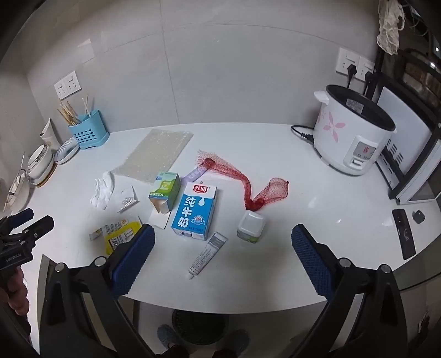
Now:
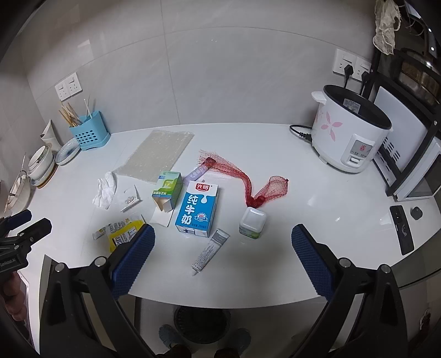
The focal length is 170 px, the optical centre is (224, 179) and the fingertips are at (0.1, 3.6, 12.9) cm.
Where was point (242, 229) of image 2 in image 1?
[240, 233]
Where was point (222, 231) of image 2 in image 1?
[219, 234]
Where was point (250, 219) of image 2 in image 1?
[248, 223]
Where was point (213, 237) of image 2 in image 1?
[210, 240]
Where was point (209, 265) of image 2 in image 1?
[206, 269]
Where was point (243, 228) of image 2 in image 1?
[241, 232]
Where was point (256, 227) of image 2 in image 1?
[255, 231]
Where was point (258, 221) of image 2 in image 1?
[257, 225]
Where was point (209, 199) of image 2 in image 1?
[207, 202]
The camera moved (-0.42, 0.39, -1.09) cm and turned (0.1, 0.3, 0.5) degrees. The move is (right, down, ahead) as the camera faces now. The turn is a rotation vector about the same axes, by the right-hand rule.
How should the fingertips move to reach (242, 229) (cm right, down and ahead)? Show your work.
In image 1: (240, 233)
Lens distortion: small
With the camera's turn undone = (240, 233) rotated by (-0.1, -0.3, -0.5) degrees = (240, 233)
Parallax in y = 233 - 229 = 4 px, too small to triangulate
Depth by eye ~ 29.0 cm
Right of the camera ~ 3.1 cm
Down from the camera ~ 8.8 cm
From the fingertips = (right, down, depth) - fingertips = (3.1, 8.8, 29.0) - (0.1, 3.6, 12.9) = (3.0, 5.2, 16.1) cm
Between the fingers? no
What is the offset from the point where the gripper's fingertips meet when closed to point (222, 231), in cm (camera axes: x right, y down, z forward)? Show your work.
In image 1: (219, 234)
Lens distortion: small
With the camera's turn undone = (219, 234) rotated by (-0.1, -0.3, -0.5) degrees = (219, 234)
Parallax in x = 219 - 222 = -3 px, too small to triangulate
Depth by eye ~ 33.4 cm
Right of the camera ~ -0.5 cm
Down from the camera ~ 10.5 cm
From the fingertips = (right, down, depth) - fingertips = (-0.5, 10.5, 33.4) - (0.1, 3.6, 12.9) = (-0.6, 6.9, 20.5) cm
Between the fingers? no
